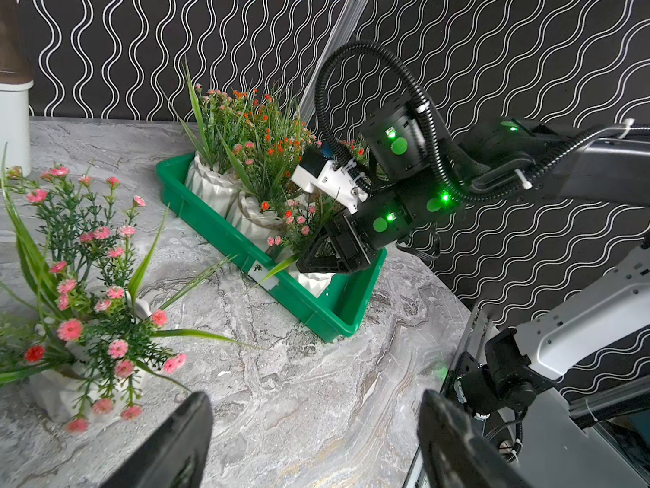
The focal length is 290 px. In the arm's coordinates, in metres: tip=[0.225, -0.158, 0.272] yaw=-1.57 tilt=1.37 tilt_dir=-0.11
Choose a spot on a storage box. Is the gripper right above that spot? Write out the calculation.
Storage box: at (313, 310)
Spot straight below the gripper: below the picture
Error right in the picture ≈ 0.106 m
Error up in the picture ≈ 0.221 m
Picture right, in the arm's axes = (cos(yaw), sin(yaw)) = (cos(-1.57), sin(-1.57)) = (0.001, -1.000)
Picture up, in the arm's axes = (-sin(yaw), cos(yaw)) = (1.000, 0.001)
Move = error right × picture right + error up × picture up = 0.106 × (0.001, -1.000) + 0.221 × (1.000, 0.001) = (0.221, -0.106) m
New position = tip + move = (0.225, -0.158) + (0.221, -0.106) = (0.446, -0.264) m
Length of the move = √(0.221² + (-0.106)²) = 0.245 m
Lined up (within 0.02 m)? 0.245 ≥ 0.02, so no
